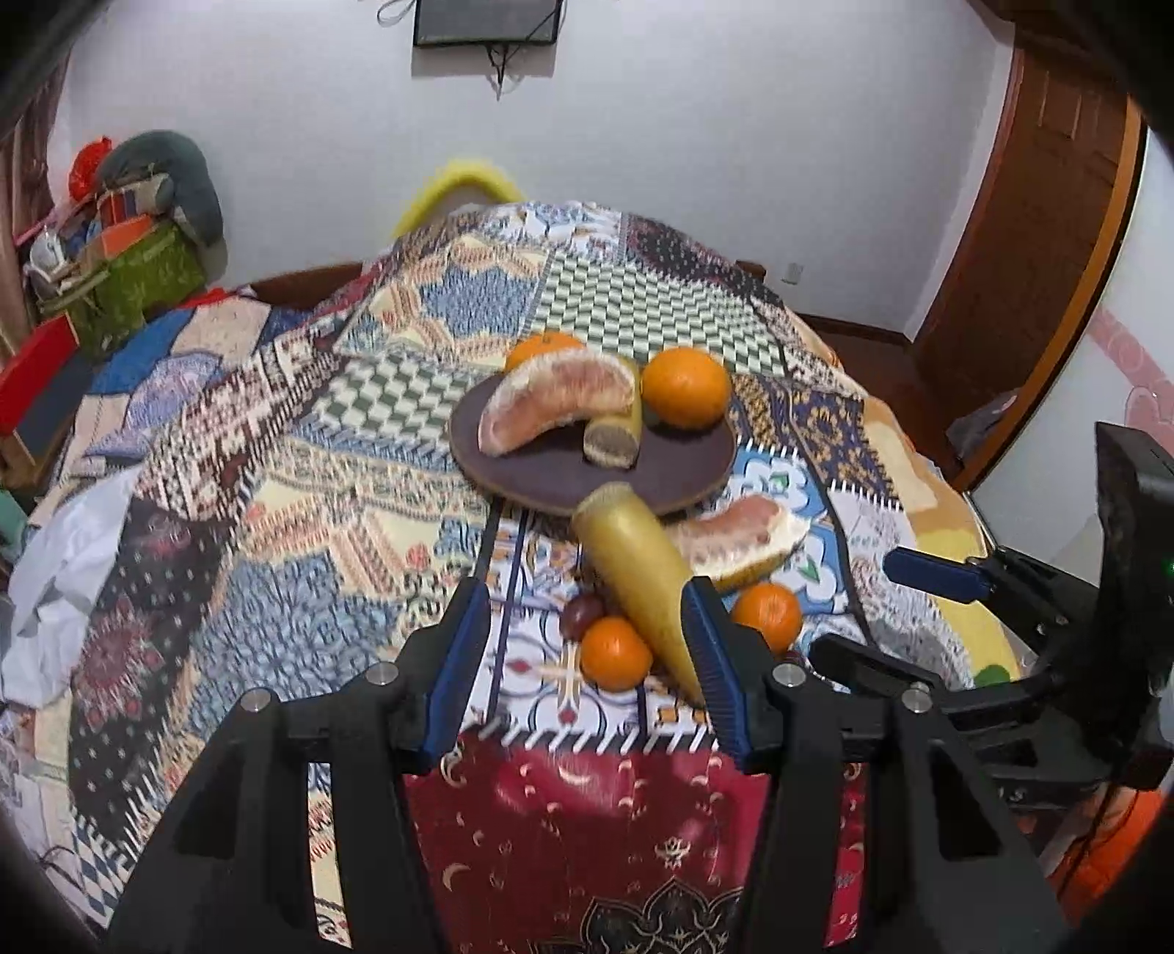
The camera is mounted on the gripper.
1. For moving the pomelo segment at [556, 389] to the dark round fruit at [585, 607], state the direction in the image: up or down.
down
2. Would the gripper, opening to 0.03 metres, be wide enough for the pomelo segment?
no
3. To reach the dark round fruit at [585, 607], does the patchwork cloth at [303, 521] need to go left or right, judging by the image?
right
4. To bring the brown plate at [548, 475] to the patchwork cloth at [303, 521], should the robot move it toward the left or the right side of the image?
left
